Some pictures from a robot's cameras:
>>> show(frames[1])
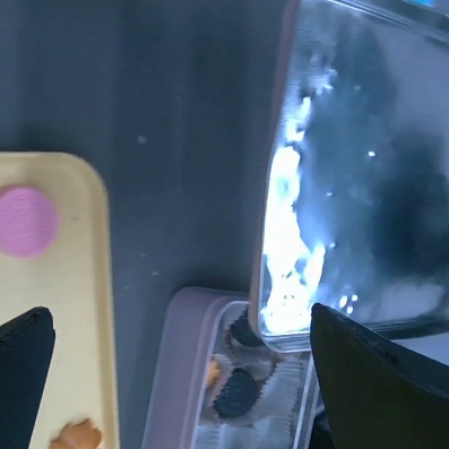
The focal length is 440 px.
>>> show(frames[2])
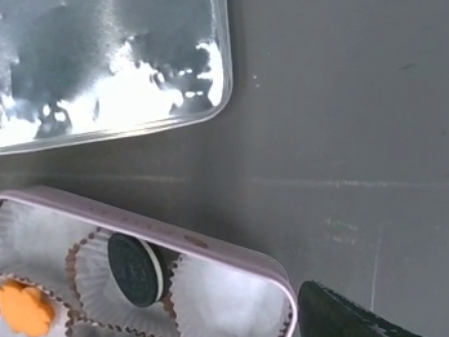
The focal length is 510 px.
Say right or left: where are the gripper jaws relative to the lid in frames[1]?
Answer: left
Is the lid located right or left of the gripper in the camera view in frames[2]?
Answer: left
